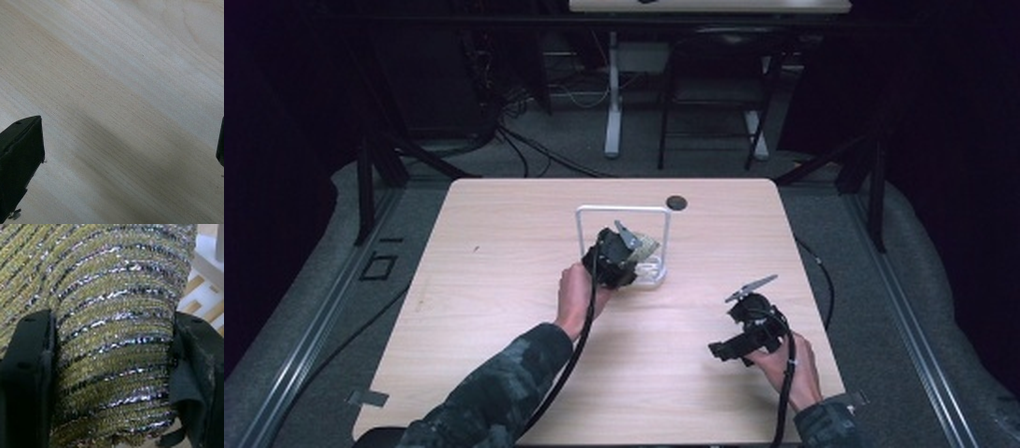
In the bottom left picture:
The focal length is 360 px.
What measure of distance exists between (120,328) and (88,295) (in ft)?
0.041

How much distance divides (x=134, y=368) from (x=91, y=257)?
31mm

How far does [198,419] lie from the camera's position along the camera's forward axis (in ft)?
0.270

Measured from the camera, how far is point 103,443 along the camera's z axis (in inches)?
3.35

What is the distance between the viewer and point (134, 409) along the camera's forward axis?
8.4 cm

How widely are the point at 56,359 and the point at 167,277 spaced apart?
35mm

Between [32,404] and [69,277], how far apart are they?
37 millimetres

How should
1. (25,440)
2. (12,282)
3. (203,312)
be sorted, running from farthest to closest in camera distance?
1. (203,312)
2. (12,282)
3. (25,440)

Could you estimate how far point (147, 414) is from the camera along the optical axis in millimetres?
83

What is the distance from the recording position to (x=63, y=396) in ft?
0.285

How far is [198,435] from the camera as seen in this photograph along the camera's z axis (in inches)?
3.25

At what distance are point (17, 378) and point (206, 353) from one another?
0.137 ft

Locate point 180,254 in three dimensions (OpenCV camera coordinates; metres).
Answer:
(0.018, -0.021, 0.095)

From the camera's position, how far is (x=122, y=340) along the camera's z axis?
0.086 m

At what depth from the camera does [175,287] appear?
9.3 cm

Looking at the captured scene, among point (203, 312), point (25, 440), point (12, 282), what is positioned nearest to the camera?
point (25, 440)

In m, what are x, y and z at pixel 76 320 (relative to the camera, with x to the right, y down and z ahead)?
(-0.009, -0.004, 0.090)

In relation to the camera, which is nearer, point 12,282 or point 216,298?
point 12,282

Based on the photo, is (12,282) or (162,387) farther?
(12,282)

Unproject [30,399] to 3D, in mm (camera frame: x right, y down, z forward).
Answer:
(-17, 13, 73)

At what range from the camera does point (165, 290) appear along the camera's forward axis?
9.2cm

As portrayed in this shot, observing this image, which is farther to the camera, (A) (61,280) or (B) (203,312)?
(B) (203,312)
